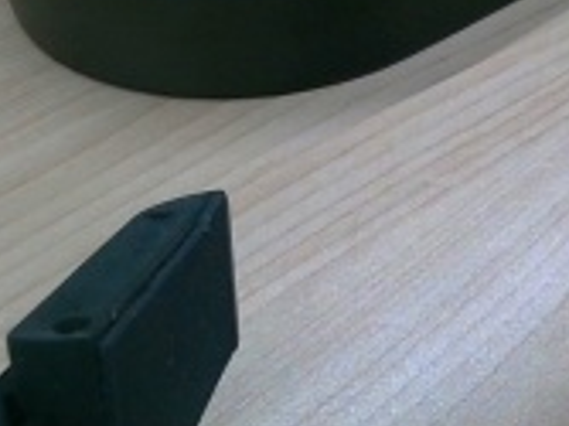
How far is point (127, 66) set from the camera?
196mm

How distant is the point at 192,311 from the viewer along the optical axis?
8.6 cm

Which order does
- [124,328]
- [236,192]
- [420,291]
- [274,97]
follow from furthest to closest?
[274,97], [236,192], [420,291], [124,328]

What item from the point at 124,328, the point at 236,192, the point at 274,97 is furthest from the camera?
the point at 274,97

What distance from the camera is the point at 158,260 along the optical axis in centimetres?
8.0

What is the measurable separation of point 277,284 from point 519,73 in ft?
0.30

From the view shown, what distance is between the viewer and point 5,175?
0.18 meters

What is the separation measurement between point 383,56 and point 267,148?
0.141 ft

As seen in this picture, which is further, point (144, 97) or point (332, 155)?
point (144, 97)

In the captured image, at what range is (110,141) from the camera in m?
0.19

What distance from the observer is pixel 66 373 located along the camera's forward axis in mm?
68

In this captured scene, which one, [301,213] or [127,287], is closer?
[127,287]

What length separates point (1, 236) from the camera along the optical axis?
171 mm

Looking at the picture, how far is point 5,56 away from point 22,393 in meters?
0.17

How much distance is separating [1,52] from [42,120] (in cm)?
3.6

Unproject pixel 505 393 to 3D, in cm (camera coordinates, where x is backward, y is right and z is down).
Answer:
(-13.0, 4.0, 3.3)

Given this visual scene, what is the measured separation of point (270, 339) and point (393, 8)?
9.4 cm

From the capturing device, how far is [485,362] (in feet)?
0.44

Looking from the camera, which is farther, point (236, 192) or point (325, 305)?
point (236, 192)

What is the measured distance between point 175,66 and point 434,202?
74 millimetres

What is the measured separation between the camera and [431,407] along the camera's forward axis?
130 mm

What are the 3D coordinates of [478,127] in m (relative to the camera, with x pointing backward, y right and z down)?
(-0.180, 0.049, -0.021)

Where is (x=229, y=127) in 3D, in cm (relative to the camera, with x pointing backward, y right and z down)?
(-18.9, -1.3, -2.1)
